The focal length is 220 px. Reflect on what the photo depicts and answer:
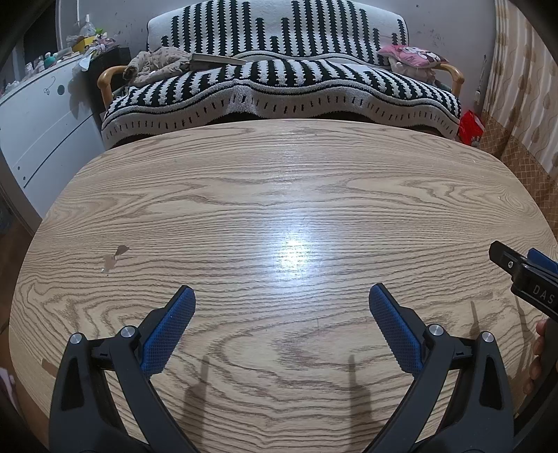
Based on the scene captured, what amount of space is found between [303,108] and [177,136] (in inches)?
19.22

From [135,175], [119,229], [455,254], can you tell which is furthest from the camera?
[135,175]

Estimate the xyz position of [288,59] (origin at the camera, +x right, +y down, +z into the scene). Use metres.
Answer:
(0.046, -0.873, 0.871)

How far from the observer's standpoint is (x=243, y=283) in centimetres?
17.4

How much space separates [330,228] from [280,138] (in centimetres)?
18.8

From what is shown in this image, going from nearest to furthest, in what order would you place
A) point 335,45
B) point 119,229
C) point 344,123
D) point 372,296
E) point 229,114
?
point 372,296 < point 119,229 < point 344,123 < point 229,114 < point 335,45

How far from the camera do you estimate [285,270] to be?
181mm

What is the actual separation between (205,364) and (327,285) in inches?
4.60

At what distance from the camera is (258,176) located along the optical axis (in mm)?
263

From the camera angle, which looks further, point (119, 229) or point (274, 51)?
point (274, 51)

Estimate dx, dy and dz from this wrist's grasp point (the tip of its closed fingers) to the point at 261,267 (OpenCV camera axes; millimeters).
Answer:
(-16, 1, 53)

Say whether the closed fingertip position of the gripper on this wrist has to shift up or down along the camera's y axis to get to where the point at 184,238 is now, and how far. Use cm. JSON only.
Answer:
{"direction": "up", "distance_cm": 2.2}

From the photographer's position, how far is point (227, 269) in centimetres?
18.1

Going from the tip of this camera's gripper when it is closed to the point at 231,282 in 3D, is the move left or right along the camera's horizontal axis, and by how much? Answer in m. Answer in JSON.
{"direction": "left", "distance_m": 0.041}

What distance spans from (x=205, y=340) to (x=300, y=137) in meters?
0.311

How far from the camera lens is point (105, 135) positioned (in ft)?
2.038

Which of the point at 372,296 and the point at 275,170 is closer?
the point at 372,296

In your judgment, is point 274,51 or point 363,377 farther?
point 274,51

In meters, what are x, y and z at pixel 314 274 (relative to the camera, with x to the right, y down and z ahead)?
(0.030, 0.041, 0.178)

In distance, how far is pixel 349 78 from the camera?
24.11 inches

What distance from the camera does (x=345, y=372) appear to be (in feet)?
0.409

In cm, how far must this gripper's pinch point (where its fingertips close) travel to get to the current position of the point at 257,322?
4.8

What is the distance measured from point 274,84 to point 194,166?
518 millimetres

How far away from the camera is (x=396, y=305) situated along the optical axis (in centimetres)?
8.1

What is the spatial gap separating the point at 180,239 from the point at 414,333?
20.9cm

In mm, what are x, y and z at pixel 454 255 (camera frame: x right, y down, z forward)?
(196, 33, 180)

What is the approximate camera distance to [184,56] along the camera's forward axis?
2.488 feet
